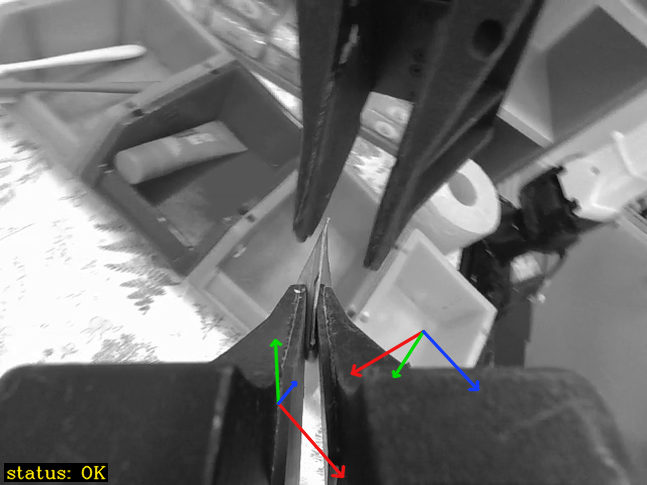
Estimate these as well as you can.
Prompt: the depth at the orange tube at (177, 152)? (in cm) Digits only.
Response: 34.7

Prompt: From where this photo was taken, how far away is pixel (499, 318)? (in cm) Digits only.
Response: 51.2

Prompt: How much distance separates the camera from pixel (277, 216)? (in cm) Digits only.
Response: 41.9

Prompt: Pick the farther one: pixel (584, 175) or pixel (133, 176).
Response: pixel (584, 175)

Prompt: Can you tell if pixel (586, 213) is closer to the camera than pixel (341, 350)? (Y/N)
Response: N

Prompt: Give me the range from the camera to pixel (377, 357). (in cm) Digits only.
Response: 8.2

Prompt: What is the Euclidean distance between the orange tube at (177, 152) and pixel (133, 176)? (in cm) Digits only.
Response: 4.7

